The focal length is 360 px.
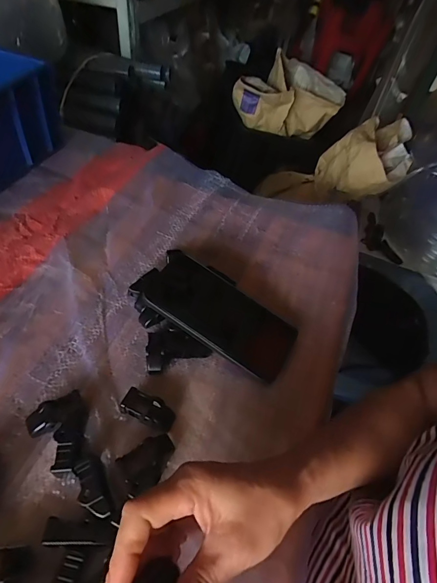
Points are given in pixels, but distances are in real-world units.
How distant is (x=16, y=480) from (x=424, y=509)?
0.988 ft

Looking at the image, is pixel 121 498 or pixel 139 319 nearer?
pixel 121 498

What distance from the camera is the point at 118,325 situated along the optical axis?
404 millimetres

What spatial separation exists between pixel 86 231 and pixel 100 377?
21.7 cm

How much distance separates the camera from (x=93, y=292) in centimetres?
42.4

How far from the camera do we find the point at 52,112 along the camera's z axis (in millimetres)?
568

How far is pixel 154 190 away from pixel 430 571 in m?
0.511

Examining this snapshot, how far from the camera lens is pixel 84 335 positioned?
1.272ft

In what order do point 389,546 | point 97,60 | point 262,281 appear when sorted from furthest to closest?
point 97,60
point 262,281
point 389,546

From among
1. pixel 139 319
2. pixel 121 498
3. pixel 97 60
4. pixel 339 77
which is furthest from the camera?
pixel 339 77

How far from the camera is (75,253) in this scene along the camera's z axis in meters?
0.455

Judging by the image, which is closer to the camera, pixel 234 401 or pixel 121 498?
pixel 121 498

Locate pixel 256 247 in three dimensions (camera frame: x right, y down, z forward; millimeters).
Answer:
(53, -62, 512)

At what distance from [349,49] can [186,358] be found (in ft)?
7.727

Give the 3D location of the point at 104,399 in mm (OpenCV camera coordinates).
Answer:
(-110, 104, 349)

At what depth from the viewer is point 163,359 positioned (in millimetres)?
378

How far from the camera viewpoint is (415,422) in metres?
0.300

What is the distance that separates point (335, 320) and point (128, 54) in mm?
861

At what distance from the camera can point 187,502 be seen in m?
0.216

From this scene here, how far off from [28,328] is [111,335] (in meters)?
0.088

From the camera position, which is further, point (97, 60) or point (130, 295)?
point (97, 60)

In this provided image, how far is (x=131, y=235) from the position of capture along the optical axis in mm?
489

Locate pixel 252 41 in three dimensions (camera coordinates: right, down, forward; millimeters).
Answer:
(148, -1086, 1578)
